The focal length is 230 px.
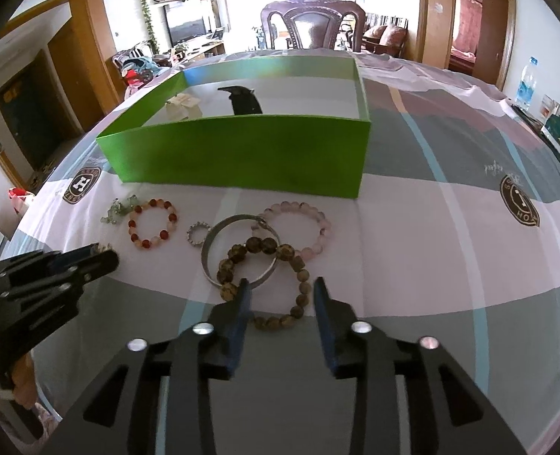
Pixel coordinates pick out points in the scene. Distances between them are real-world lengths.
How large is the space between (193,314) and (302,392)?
0.087m

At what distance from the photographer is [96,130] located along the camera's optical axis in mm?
405

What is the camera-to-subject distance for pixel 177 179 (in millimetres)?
212

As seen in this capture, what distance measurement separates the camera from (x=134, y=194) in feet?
0.727

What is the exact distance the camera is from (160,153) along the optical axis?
18.4cm

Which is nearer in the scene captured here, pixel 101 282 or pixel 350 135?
pixel 350 135

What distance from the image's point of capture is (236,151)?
0.553 ft

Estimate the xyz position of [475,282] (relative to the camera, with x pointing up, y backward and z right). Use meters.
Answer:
(-0.043, -0.127, 0.151)

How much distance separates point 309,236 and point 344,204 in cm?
4.3

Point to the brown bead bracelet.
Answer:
[265,279]

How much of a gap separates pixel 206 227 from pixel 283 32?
5.745 m

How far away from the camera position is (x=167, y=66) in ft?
7.726

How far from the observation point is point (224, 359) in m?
0.065

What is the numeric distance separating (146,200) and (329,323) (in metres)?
0.217

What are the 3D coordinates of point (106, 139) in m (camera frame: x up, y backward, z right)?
(0.093, -0.178, -0.184)

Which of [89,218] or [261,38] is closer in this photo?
[89,218]

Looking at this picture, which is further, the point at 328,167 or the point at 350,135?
the point at 328,167

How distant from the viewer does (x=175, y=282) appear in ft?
0.514
